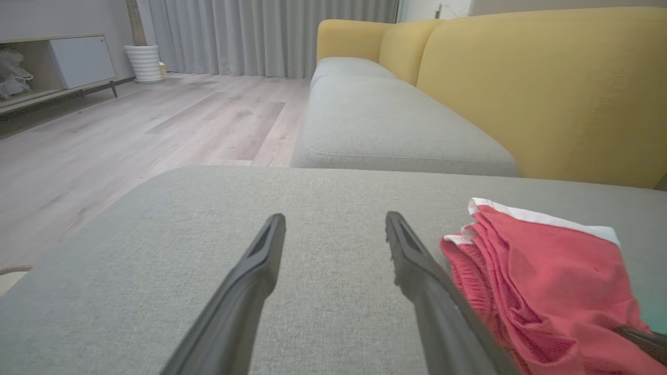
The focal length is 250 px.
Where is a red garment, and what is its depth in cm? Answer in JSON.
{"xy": [540, 275], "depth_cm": 18.2}
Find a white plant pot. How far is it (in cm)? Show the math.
Location: (142, 53)
Edge pixels: (132, 65), (158, 61)
Apparent size = sqrt((158 - 132)^2 + (65 - 61)^2) = 26 px
Physical size: about 27.2 cm
Distance = focal length * physical size / apparent size = 250 * 27.2 / 26 = 261.5 cm
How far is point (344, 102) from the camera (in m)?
0.855
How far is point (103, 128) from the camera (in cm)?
153.8
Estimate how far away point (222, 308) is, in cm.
6.3
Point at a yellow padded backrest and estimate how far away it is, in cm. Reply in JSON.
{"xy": [552, 76], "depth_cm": 57.9}
